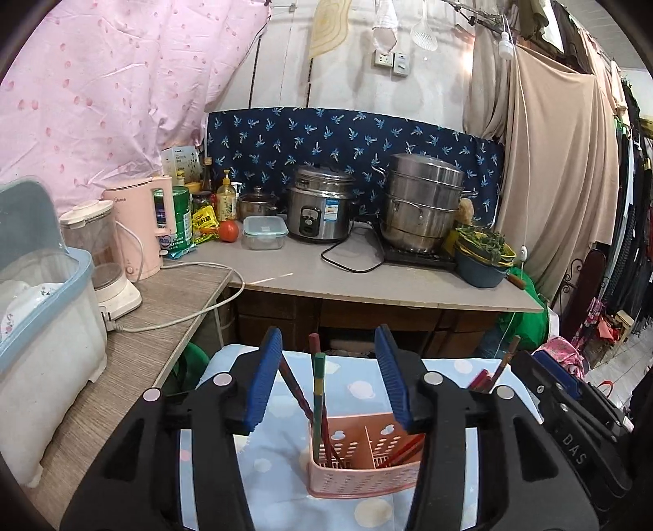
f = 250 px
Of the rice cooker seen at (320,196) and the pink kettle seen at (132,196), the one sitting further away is the rice cooker.
